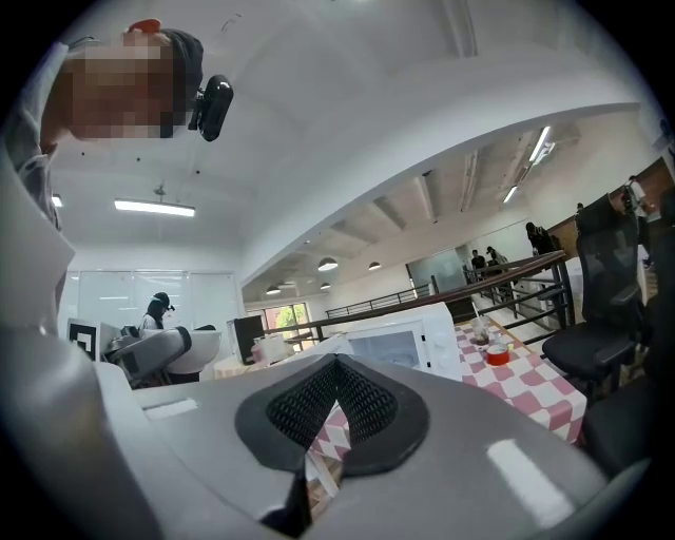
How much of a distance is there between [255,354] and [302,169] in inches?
108.85

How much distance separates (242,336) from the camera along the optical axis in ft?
5.750

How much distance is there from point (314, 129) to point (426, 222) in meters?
5.974

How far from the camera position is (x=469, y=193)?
4.026m

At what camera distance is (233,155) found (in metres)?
2.108

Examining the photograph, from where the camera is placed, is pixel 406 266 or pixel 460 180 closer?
pixel 460 180

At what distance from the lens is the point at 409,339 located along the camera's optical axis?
71.1 centimetres

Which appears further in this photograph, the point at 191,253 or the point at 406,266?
the point at 406,266

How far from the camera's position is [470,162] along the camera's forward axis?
2.826 metres

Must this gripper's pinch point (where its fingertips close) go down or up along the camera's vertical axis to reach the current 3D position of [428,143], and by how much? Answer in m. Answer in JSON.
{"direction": "up", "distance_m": 1.386}

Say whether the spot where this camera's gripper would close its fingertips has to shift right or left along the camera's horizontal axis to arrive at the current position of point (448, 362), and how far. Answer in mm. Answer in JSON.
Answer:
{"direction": "right", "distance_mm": 405}

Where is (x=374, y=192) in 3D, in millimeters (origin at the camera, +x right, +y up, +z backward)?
(433, 929, -1705)

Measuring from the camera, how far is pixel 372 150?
5.320 ft

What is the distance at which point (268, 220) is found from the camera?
2935mm

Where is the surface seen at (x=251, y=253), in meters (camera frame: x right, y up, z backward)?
(-1.957, 0.434, -3.365)

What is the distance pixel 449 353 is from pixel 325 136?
9.593 feet

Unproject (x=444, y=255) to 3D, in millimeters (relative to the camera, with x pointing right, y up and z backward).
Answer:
(4568, 723, -6046)

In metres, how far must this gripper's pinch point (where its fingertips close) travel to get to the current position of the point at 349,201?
1.938

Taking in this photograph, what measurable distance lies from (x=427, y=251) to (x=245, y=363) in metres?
7.015

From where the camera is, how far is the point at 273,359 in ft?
5.327

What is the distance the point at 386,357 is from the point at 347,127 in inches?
107.60

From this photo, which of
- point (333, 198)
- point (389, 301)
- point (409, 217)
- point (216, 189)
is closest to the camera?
point (333, 198)

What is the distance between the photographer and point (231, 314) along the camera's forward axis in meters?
3.173

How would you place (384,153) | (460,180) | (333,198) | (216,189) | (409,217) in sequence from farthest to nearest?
(409,217) > (460,180) > (216,189) > (333,198) > (384,153)

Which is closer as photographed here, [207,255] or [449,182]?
[207,255]

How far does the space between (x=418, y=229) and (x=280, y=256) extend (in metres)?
6.021

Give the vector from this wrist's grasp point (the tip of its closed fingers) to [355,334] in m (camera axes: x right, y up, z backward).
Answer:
(0.092, -0.232, -0.594)
